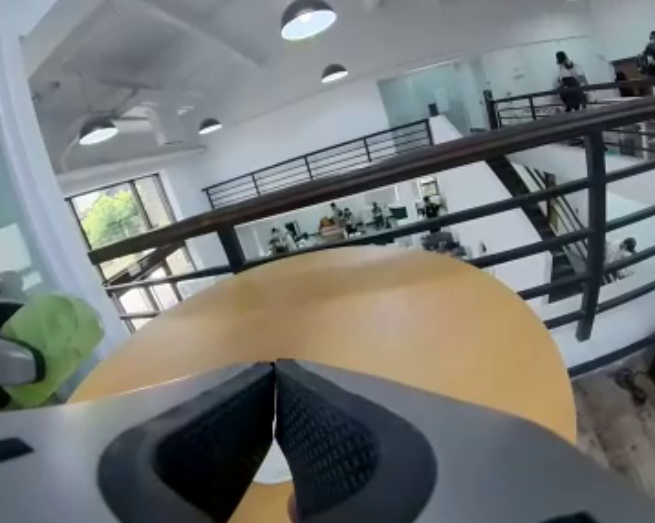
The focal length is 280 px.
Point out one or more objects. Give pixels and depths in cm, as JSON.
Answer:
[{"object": "cabbage", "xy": [57, 339], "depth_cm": 14.5}]

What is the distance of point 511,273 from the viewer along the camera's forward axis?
335.7cm

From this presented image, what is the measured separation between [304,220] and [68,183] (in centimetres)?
513.7

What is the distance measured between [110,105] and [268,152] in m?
3.685

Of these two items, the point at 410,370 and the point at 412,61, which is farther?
the point at 412,61

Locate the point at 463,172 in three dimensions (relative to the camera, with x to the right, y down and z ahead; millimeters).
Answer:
(2400, -1466, 4499)

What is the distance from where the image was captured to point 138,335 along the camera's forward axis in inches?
28.66

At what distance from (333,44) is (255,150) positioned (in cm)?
311.0

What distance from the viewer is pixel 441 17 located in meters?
4.643

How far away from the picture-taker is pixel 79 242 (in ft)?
3.155

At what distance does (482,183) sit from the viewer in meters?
3.872

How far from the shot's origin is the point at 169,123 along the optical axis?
12.188ft

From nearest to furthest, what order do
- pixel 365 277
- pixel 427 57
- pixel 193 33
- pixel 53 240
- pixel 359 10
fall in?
pixel 365 277
pixel 53 240
pixel 193 33
pixel 359 10
pixel 427 57

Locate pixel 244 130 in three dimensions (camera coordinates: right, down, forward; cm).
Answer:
(-199.7, -320.9, 607.9)

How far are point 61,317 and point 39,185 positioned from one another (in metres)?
1.249

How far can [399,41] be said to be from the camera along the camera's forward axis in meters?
4.998

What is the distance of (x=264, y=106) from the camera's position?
575.4 cm

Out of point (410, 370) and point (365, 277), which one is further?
point (365, 277)
